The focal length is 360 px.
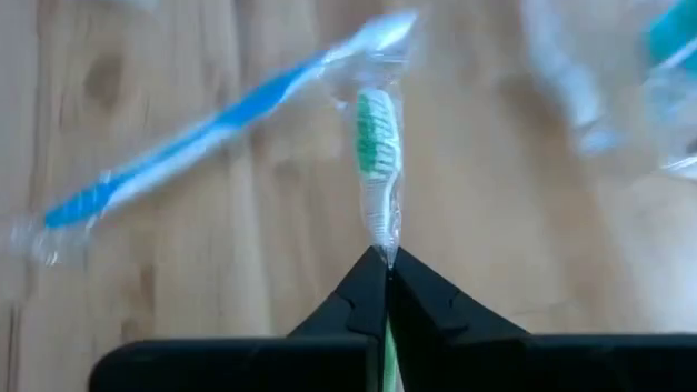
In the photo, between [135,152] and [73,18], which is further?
[73,18]

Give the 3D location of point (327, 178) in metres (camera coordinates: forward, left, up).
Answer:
(0.166, 0.010, 0.008)

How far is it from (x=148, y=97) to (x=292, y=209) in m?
0.091

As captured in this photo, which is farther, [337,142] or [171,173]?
[337,142]

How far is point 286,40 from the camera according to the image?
192mm

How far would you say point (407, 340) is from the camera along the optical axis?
77mm

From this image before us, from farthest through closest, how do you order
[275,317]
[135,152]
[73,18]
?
[73,18]
[135,152]
[275,317]

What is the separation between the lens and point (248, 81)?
18.1cm

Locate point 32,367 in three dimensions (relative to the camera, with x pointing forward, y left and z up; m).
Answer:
(0.132, 0.116, -0.063)

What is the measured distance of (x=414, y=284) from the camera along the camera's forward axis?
7.7cm

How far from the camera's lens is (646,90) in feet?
0.648

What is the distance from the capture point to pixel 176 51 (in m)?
0.185

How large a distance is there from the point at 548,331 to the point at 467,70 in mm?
135

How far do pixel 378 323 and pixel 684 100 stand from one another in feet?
0.791

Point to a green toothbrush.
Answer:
(377, 163)

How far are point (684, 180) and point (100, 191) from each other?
27.2 cm

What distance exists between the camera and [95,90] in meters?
0.174

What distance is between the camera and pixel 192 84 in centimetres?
17.9
